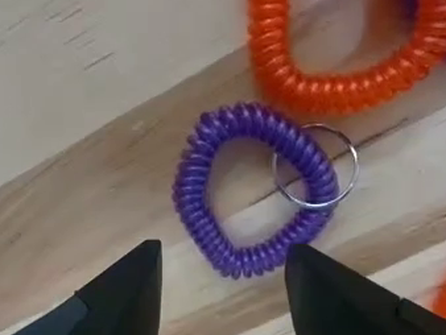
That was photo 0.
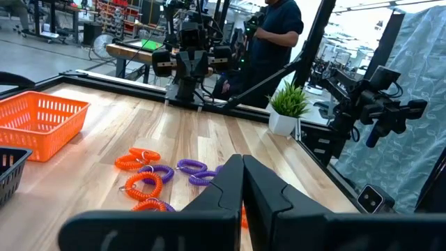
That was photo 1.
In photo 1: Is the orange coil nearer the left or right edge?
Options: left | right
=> left
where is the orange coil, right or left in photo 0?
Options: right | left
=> right
